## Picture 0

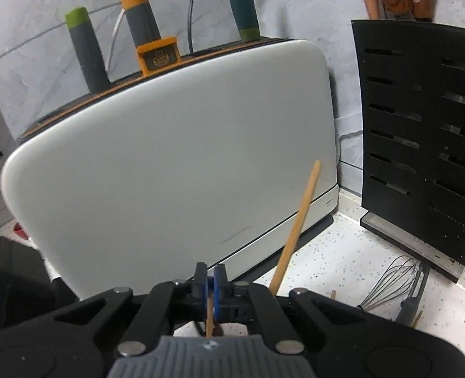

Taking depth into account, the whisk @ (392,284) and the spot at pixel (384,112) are 8.4 inches apart.
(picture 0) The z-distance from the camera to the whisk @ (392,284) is 11.3 inches.
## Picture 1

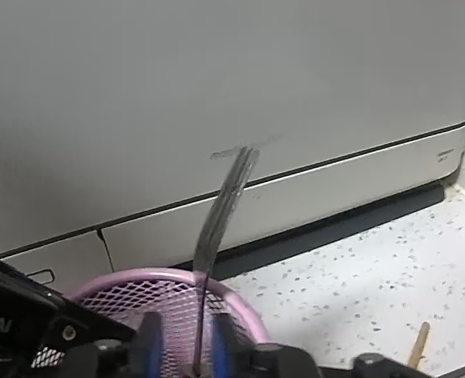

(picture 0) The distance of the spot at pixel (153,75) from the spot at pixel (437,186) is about 11.4 inches.
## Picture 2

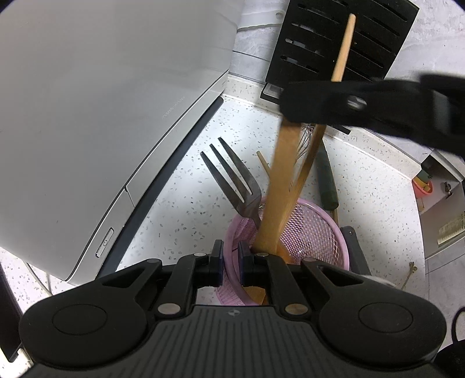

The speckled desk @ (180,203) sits 9.6 inches from the camera.
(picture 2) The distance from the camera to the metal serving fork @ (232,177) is 10.9 inches.
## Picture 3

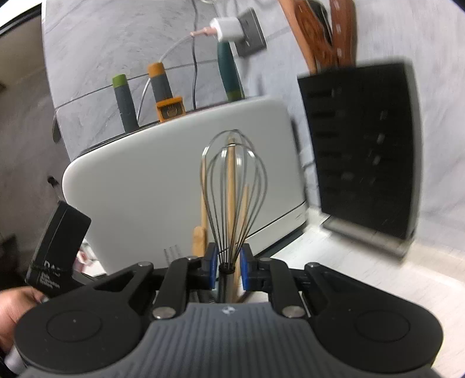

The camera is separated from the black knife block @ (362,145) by 9.4 inches.
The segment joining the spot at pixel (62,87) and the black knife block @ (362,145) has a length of 19.0 inches.
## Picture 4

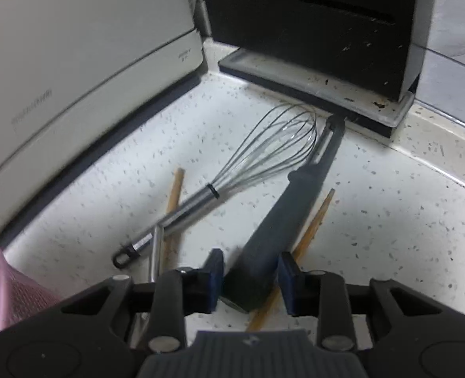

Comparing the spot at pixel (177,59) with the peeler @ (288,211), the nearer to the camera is the peeler @ (288,211).
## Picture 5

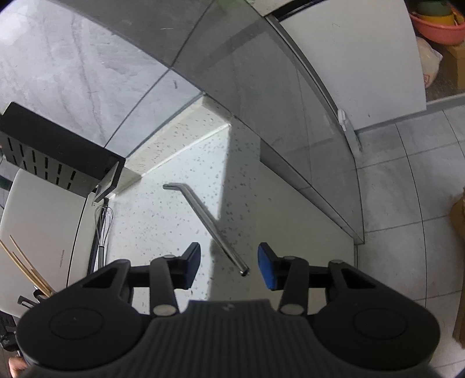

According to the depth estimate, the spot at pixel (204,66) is 8.6 inches from the camera.
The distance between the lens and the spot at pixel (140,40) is 6.1 inches.
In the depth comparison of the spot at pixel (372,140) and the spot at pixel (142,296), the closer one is the spot at pixel (142,296).
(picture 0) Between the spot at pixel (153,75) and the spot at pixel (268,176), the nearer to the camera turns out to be the spot at pixel (153,75).
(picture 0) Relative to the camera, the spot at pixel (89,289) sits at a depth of 9.1 inches.
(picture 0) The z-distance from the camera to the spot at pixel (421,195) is 9.1 inches.
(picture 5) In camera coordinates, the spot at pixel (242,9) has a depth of 14.6 inches.
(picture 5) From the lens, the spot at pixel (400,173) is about 29.7 inches away.
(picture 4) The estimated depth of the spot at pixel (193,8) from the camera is 10.9 inches.
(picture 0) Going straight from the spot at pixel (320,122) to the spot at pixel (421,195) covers 6.1 inches.
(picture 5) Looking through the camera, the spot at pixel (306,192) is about 15.7 inches away.
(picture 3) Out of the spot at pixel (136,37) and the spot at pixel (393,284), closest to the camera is the spot at pixel (393,284).
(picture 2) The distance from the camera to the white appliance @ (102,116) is 4.1 inches.
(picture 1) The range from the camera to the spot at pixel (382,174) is 12.6 inches.
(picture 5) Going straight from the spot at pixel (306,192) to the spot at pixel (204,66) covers 11.3 inches.
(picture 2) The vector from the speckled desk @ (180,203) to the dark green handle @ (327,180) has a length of 7.8 inches.
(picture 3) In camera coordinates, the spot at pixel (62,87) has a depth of 10.8 inches.
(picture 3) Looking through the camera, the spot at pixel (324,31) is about 8.6 inches away.
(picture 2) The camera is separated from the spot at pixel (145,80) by 5.2 inches.
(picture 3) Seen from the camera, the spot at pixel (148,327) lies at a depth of 2.0 inches.
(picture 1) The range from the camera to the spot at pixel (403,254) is 12.3 inches.
